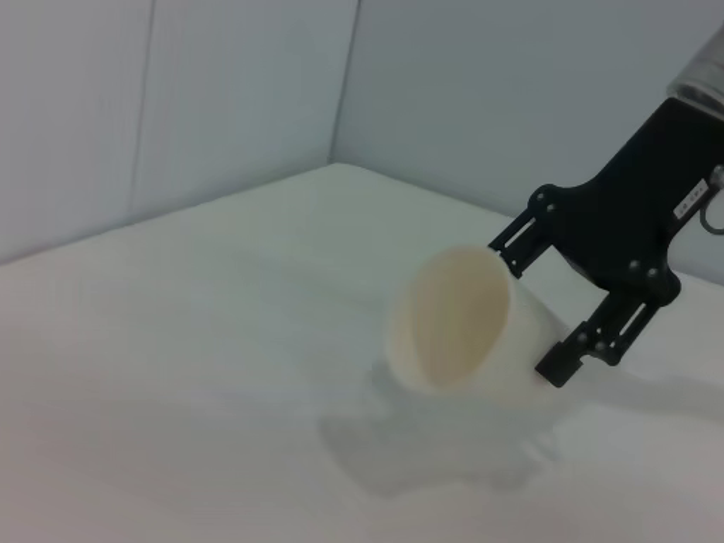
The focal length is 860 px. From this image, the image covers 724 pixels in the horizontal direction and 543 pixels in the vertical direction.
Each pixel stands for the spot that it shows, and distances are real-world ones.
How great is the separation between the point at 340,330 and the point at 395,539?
0.687 feet

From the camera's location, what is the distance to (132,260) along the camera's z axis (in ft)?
2.008

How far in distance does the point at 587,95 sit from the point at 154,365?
0.565 m

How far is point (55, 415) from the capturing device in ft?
1.391

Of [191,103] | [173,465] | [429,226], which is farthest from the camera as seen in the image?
[429,226]

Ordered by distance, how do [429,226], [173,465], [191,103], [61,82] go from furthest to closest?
1. [429,226]
2. [191,103]
3. [61,82]
4. [173,465]

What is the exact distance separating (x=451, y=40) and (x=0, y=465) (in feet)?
2.212

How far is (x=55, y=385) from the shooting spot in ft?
1.468

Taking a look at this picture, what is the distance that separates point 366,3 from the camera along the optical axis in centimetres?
93.8

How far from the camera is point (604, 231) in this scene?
40.7cm

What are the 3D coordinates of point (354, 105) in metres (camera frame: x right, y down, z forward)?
(-0.009, -0.189, 0.976)

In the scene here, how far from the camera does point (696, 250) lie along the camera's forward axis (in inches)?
34.29

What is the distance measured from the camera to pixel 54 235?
1.980 feet

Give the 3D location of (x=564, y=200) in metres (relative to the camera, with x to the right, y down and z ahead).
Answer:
(0.099, -0.035, 0.421)

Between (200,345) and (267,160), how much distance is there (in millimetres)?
370

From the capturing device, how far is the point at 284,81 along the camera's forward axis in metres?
0.839

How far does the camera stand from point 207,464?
41.5 centimetres

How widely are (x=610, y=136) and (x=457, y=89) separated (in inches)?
6.58

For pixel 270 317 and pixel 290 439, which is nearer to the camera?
pixel 290 439

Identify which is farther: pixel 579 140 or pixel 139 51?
pixel 579 140

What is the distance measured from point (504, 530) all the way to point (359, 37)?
2.160 feet

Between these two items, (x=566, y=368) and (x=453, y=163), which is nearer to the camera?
(x=566, y=368)

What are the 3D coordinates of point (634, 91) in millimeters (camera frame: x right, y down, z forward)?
(269, -178, 854)
